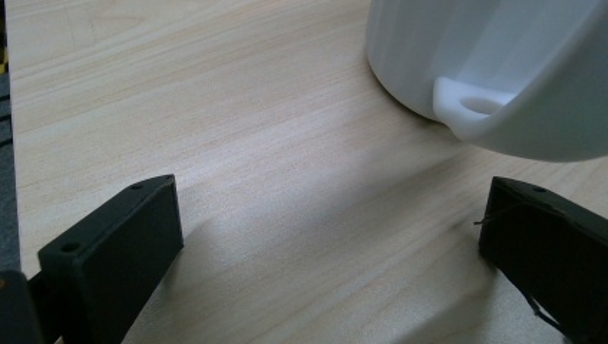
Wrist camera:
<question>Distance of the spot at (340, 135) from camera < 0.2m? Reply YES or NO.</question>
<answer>YES</answer>
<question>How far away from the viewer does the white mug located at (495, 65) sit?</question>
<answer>Roughly 0.086m</answer>
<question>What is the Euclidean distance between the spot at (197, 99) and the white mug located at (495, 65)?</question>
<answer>Roughly 0.104m</answer>
